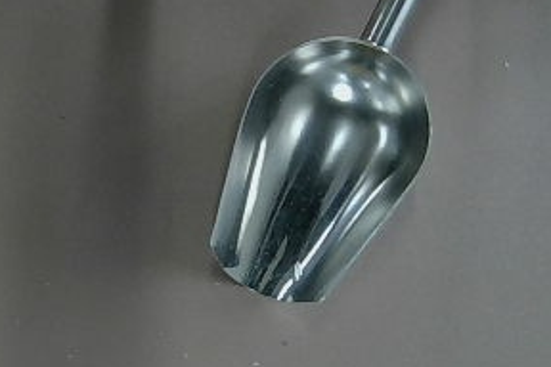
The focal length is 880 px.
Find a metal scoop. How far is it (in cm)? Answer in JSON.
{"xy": [333, 136], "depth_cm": 47.2}
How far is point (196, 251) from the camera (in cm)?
50.7
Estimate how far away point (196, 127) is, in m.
0.510
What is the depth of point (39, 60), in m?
0.519
